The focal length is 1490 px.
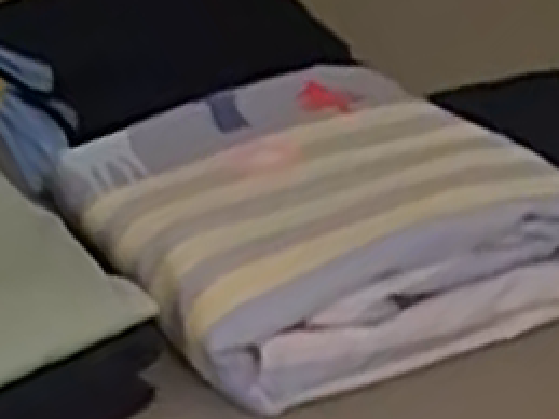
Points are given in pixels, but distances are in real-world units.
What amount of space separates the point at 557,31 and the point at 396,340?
2.463 feet

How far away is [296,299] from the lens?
775 mm

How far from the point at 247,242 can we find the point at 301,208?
4.6 centimetres

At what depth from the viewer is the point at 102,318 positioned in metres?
0.778

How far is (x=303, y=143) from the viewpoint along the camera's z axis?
37.56 inches

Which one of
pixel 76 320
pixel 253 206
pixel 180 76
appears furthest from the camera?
pixel 180 76

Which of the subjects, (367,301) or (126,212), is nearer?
(367,301)

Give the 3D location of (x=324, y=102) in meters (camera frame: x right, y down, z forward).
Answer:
(0.030, -0.072, 1.010)

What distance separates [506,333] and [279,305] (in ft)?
0.457

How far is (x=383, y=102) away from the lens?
1.010 m

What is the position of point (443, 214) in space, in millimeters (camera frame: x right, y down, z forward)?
(90, 3, 821)

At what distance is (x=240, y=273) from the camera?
0.805 meters

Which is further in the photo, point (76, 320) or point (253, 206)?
point (253, 206)

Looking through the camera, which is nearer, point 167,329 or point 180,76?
point 167,329

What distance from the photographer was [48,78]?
1041mm

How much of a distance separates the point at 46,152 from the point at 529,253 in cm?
34.0

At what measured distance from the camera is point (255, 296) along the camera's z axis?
2.567 feet

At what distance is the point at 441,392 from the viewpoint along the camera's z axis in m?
0.802

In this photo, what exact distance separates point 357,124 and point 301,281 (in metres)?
0.216

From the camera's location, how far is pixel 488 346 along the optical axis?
82.3 cm

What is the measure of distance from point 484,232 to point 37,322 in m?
0.245

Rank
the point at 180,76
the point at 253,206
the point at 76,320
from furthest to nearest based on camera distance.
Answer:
the point at 180,76
the point at 253,206
the point at 76,320

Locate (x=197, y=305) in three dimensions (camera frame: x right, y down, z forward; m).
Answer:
(-0.043, 0.051, 0.782)
